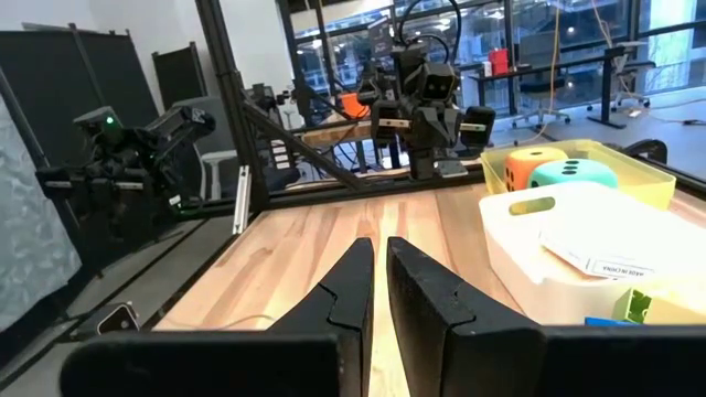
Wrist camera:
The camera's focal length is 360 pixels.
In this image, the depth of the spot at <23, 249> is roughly 208cm.
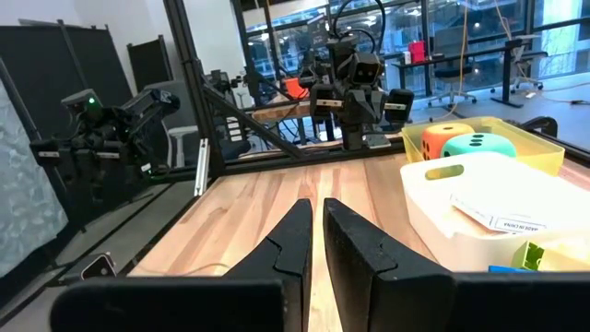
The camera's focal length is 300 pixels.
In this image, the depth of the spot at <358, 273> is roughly 7cm.
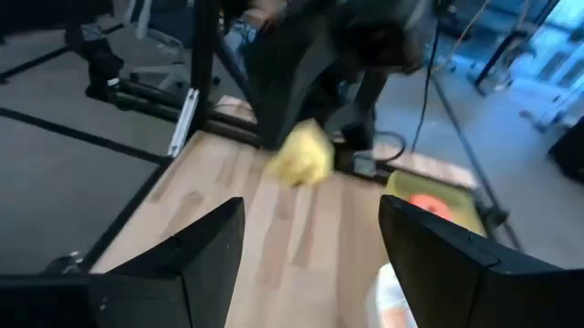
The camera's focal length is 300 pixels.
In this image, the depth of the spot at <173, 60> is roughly 255cm.
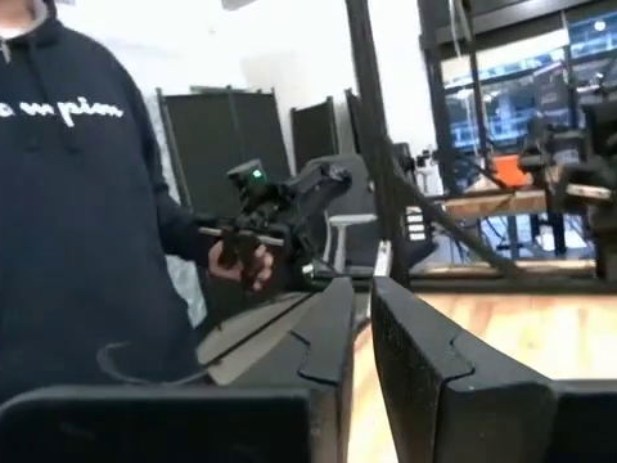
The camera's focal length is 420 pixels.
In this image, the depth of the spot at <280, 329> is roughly 301cm.
